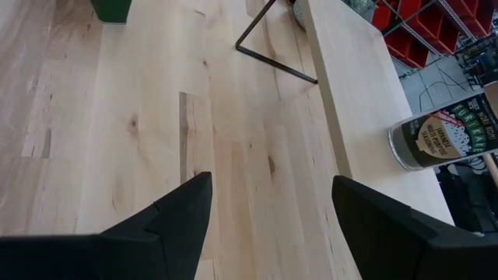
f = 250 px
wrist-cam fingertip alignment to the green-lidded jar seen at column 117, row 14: Left 16.3 centimetres and up 9.1 centimetres.
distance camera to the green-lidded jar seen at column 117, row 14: 28.7 centimetres.
